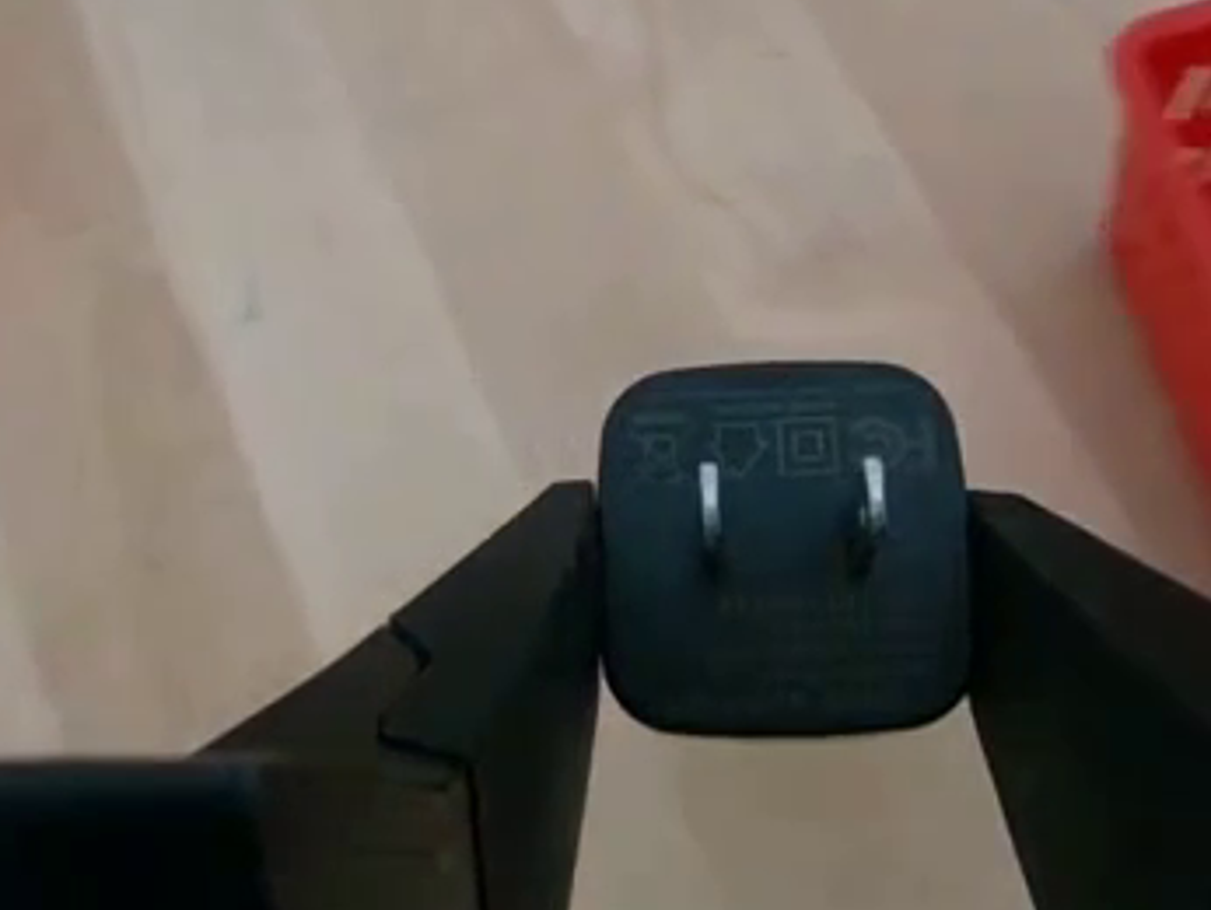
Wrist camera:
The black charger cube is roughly 2.9 cm across.
